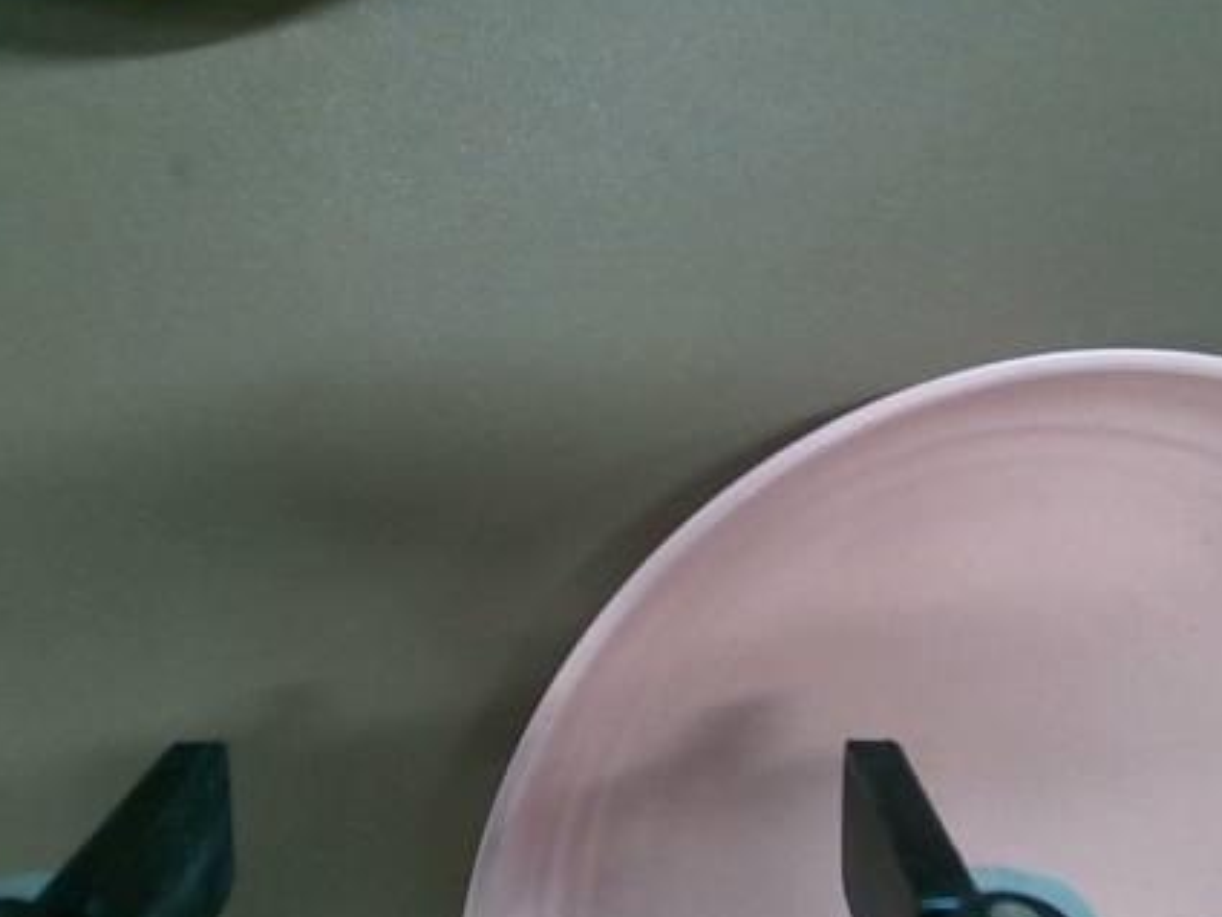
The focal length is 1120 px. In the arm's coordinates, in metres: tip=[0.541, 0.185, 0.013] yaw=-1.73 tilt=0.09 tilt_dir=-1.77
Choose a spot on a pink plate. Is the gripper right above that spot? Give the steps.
Pink plate: pixel (1171, 612)
Going straight down, the gripper lands at: (538, 772)
Offset right in the picture ≈ 0.112 m
Offset up in the picture ≈ 0.011 m
Picture right, in the arm's axes = (cos(yaw), sin(yaw)) = (cos(-1.73), sin(-1.73)) = (-0.159, -0.987)
Picture up, in the arm's axes = (-sin(yaw), cos(yaw)) = (0.987, -0.159)
Move = offset right * picture right + offset up * picture up = 0.112 * (-0.159, -0.987) + 0.011 * (0.987, -0.159) = (-0.007, -0.112) m
Target = tip + move = (0.541, 0.185) + (-0.007, -0.112) = (0.534, 0.073) m
Length of the move = sqrt((-0.007)^2 + (-0.112)^2) = 0.112 m
Lined up (within 0.02 m)? 0.112 >= 0.02, so no
